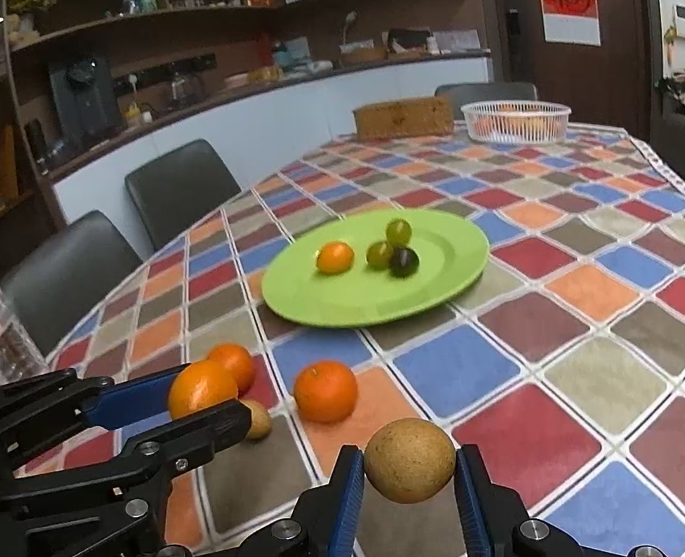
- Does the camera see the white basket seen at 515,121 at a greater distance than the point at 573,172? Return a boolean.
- true
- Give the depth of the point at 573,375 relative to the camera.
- 213 millimetres
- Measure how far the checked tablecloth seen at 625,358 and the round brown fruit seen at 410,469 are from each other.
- 207 millimetres
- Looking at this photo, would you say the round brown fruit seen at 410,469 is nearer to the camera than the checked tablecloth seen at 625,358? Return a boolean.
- true
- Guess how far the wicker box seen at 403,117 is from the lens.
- 943 millimetres
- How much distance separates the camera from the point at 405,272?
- 345 millimetres
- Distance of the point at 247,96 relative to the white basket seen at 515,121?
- 1174 millimetres
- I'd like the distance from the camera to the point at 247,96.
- 1502 millimetres
